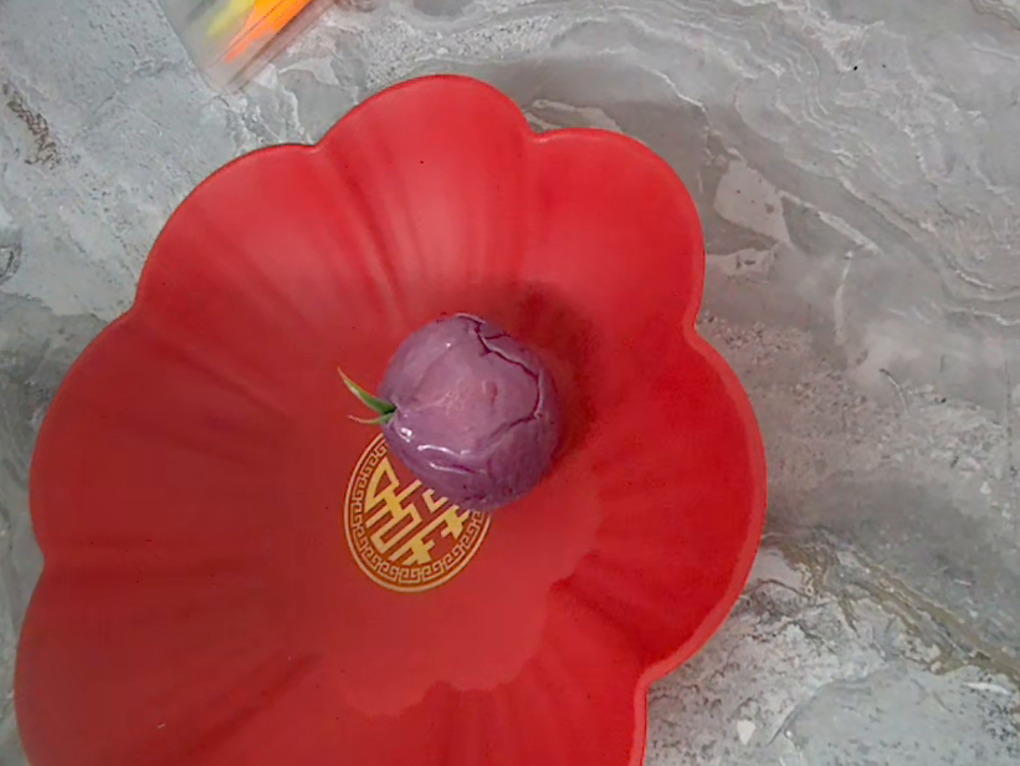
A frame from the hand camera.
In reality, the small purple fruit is 5.0 cm wide.
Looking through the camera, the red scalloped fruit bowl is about 29.1 cm away.
